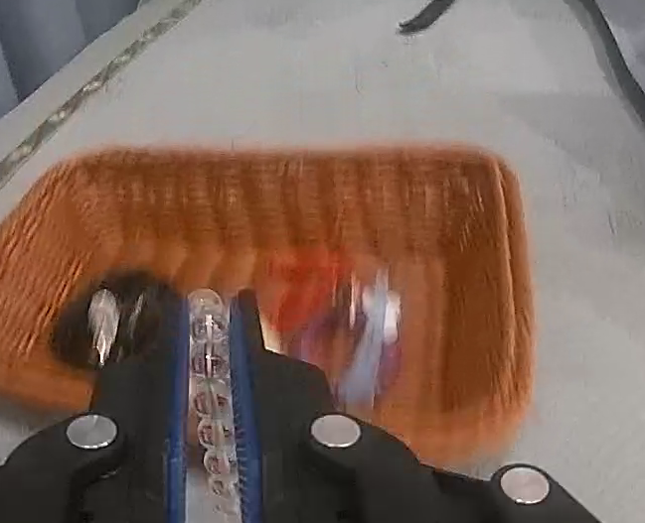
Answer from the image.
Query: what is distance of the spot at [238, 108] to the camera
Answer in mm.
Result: 568 millimeters
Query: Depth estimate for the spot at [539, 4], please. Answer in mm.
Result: 749 millimeters
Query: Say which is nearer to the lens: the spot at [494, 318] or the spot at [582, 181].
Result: The spot at [494, 318]
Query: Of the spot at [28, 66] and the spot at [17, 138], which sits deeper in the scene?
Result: The spot at [28, 66]
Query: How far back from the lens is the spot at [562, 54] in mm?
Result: 616 millimeters
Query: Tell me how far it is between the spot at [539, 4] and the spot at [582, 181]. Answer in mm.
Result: 443 millimeters
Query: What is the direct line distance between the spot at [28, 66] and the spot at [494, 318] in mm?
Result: 821 millimeters
